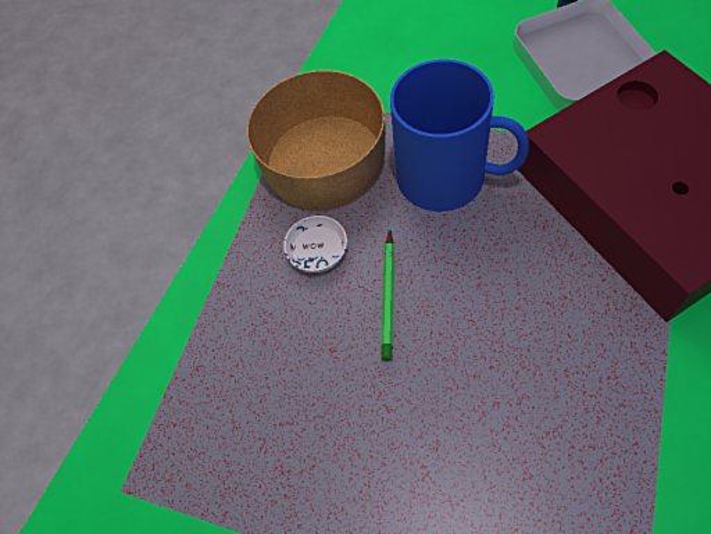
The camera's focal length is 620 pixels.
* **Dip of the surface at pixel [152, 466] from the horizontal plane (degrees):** 0 deg
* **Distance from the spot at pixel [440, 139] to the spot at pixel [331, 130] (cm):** 19 cm
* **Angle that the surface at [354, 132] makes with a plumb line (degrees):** 90 deg
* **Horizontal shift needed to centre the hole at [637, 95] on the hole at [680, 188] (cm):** 11 cm
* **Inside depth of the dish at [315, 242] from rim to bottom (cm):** 1 cm
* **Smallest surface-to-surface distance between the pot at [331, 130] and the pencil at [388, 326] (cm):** 5 cm
